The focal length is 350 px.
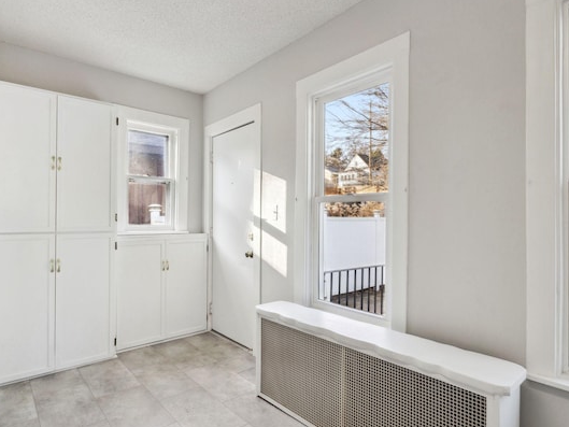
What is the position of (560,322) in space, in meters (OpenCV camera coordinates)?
(1.17, 0.46, 1.43)

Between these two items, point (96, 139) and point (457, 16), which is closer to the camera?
point (457, 16)

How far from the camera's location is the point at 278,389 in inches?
92.5

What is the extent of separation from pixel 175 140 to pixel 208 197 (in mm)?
722

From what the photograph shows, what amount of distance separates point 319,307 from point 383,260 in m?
0.69

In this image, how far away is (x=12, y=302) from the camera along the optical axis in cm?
275

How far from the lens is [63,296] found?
2.97 meters

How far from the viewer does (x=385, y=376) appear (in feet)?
5.67

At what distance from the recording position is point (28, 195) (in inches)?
111

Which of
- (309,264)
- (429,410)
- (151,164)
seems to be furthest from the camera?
(151,164)

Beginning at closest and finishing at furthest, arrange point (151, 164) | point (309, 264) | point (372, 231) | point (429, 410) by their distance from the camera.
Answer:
point (429, 410) → point (372, 231) → point (309, 264) → point (151, 164)

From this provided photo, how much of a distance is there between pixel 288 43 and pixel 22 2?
1.84 metres

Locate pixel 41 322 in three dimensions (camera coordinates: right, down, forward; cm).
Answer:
(-194, 87, 286)

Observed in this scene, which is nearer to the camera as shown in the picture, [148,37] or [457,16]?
[457,16]

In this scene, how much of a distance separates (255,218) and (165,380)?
151 cm

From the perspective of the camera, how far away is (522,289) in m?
1.52

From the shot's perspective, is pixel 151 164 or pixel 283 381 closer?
pixel 283 381

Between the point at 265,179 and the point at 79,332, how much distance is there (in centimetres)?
206

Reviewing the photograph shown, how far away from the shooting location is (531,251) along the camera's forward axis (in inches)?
58.6

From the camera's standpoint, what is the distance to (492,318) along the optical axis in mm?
1626

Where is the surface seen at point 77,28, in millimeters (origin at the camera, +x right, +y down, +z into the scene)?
(-1548, -1391, 2699)

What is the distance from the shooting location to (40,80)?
312cm

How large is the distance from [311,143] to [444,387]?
1.84 meters
